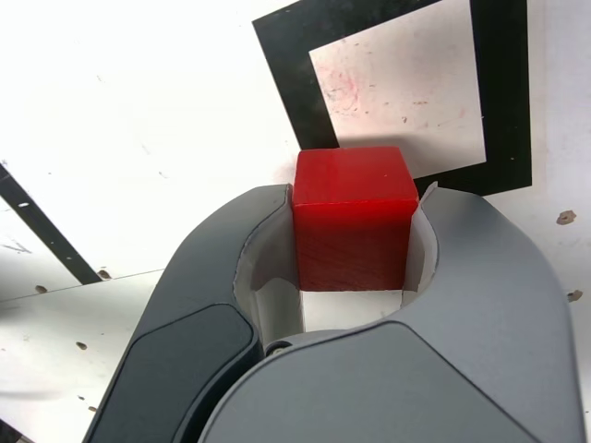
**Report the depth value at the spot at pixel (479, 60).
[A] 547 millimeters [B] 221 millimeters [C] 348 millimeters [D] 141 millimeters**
D

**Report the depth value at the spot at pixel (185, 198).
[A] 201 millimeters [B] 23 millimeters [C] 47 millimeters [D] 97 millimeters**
A

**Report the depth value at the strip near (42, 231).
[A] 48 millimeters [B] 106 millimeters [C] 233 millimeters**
C

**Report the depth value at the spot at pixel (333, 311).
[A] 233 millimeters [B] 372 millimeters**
A

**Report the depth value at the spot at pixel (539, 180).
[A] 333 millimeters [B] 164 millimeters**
B

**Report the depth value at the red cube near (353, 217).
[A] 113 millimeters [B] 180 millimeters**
A

